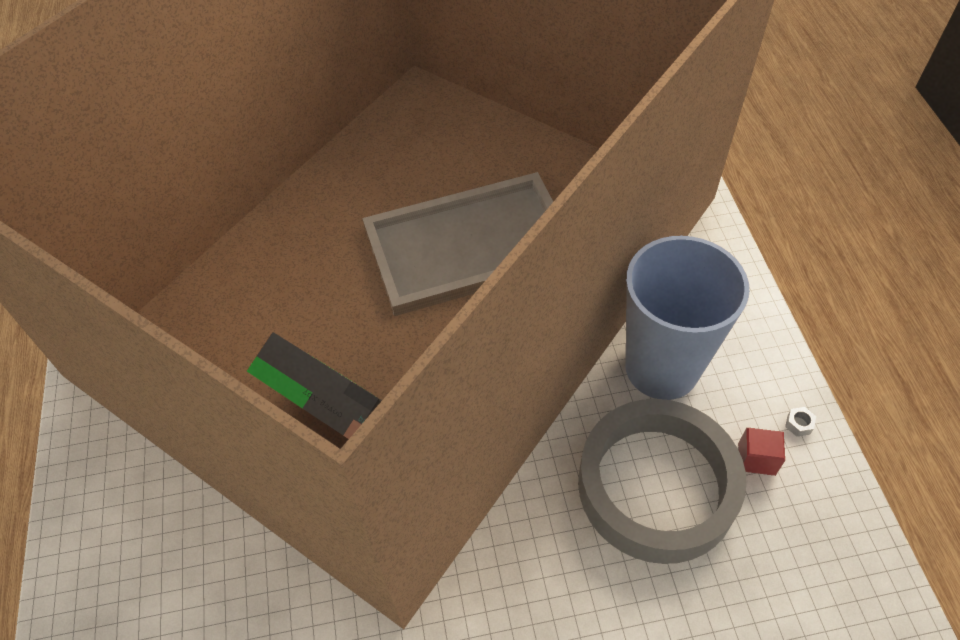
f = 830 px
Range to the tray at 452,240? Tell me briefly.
Close to 63 centimeters.

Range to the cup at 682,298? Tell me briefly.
Close to 55 centimeters.

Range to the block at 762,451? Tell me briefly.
Close to 51 centimeters.

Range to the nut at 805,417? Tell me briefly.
Close to 54 centimeters.

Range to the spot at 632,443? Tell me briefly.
Close to 54 centimeters.

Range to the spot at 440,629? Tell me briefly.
Close to 47 centimeters.

